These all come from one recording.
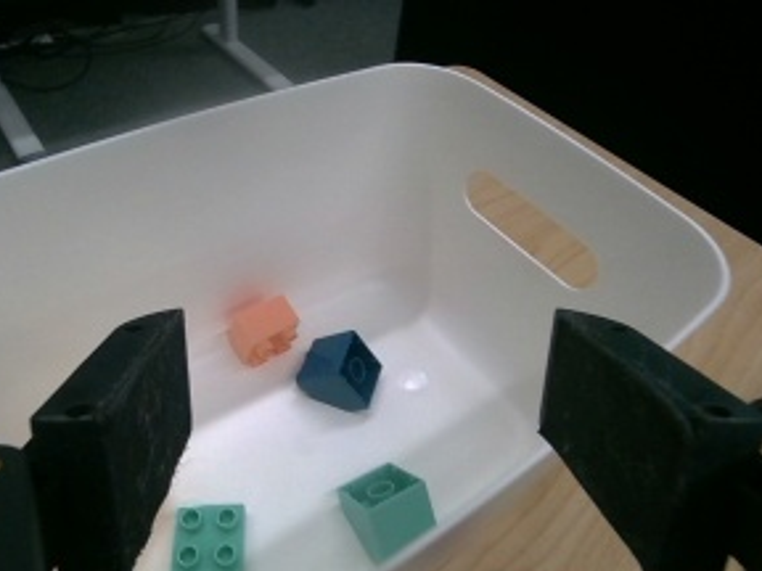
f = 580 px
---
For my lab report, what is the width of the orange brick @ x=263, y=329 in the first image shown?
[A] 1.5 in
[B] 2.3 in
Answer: A
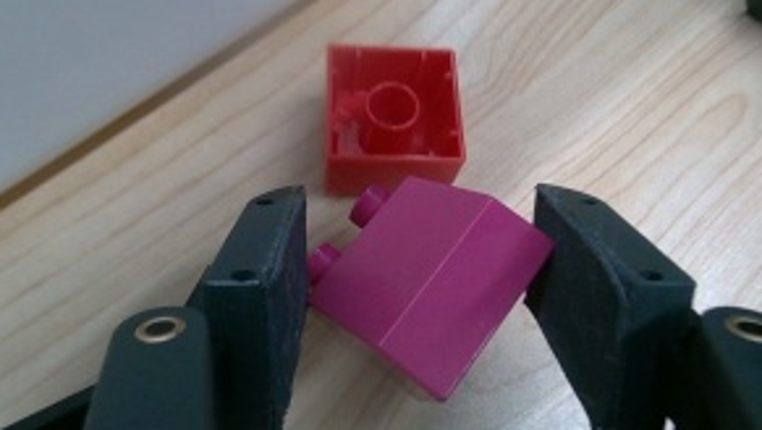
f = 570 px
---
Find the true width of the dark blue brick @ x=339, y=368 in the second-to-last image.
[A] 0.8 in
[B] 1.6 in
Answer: B
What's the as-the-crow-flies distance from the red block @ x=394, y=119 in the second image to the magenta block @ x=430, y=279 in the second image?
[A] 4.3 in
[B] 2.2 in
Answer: B
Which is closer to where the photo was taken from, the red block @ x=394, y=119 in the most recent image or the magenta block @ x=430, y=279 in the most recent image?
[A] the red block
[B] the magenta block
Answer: B
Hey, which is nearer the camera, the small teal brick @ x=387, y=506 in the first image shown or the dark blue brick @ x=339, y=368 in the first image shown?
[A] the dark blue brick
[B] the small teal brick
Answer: B
